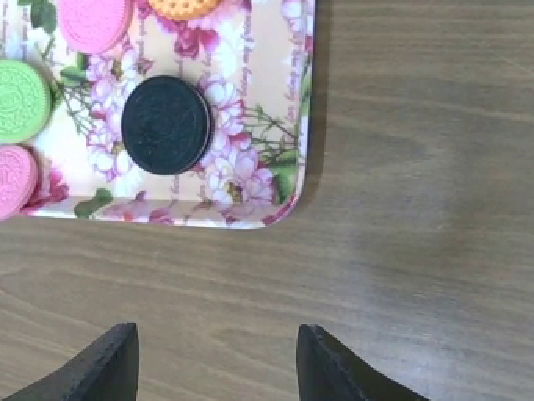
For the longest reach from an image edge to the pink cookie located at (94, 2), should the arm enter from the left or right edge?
right

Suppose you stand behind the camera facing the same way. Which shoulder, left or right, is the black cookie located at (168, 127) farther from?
right

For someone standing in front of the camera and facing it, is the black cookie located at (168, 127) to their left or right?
right

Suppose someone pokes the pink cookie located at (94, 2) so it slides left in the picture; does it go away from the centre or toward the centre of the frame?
away from the centre

